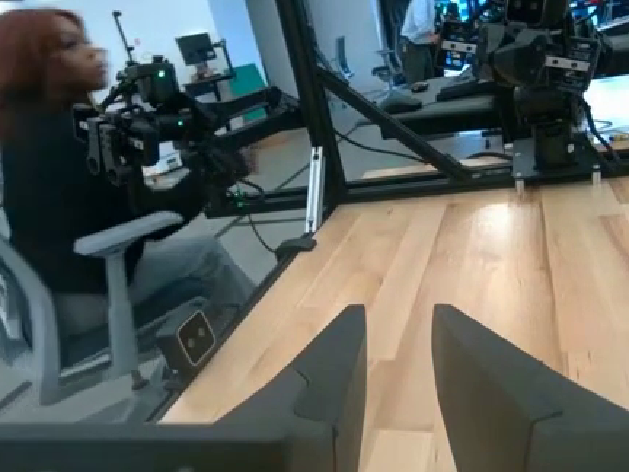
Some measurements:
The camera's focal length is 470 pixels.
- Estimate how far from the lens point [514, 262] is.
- 510 millimetres
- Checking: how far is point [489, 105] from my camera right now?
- 1041 millimetres
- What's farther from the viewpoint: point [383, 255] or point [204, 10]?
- point [204, 10]
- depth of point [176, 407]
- 440 millimetres
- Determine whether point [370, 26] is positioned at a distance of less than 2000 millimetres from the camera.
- no
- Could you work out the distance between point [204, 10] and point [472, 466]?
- 5149 millimetres
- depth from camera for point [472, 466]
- 79 millimetres
